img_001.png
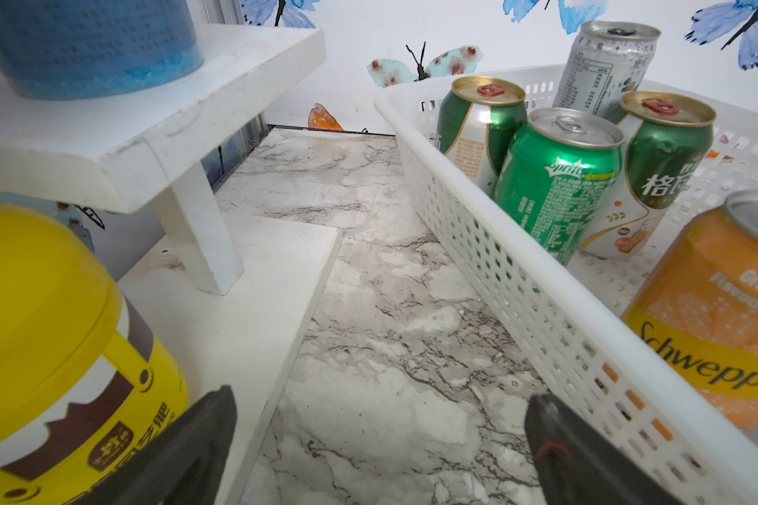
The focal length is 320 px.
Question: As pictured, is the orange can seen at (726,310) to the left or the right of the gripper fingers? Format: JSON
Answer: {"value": "right"}

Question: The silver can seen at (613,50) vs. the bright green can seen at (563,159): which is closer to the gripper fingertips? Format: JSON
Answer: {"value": "bright green can"}

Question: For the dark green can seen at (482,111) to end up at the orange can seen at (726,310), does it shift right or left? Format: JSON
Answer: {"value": "right"}

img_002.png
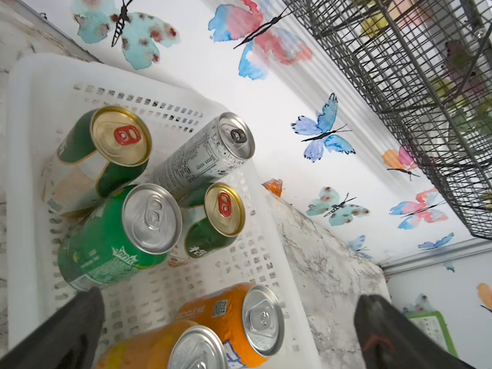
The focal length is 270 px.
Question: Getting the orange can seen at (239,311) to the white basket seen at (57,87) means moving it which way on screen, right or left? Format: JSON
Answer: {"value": "left"}

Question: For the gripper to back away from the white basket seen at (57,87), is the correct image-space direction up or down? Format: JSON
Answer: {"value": "down"}

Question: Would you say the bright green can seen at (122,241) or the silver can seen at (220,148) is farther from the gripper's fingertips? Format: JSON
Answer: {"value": "silver can"}

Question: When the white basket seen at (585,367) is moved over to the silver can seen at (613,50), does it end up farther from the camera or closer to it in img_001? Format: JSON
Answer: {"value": "farther"}

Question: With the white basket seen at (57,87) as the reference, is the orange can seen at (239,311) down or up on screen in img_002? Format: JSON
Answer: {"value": "down"}

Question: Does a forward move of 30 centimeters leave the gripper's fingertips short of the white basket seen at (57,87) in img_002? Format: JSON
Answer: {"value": false}

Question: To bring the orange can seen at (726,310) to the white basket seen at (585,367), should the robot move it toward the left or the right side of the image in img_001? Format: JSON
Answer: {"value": "left"}

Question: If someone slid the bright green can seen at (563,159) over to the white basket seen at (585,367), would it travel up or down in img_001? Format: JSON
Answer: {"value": "down"}

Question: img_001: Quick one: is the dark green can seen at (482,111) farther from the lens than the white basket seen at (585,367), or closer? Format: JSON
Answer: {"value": "farther"}

